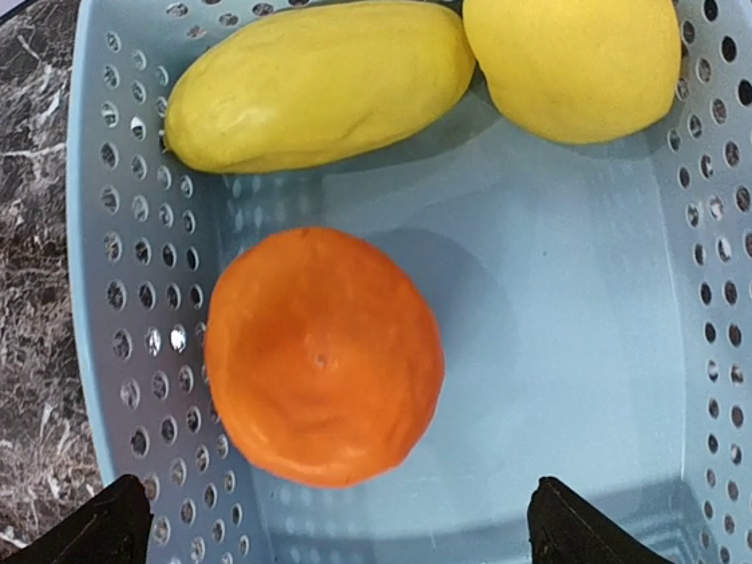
What move in the plane at right angles to the fingers makes the tool tip face the blue basket near (123, 236) head-on? Tell me briefly.
6.8 centimeters left and 4.1 centimeters up.

Estimate the distance between the camera and the blue basket near (123, 236). Tell me briefly.
It's about 13.3 centimeters away.

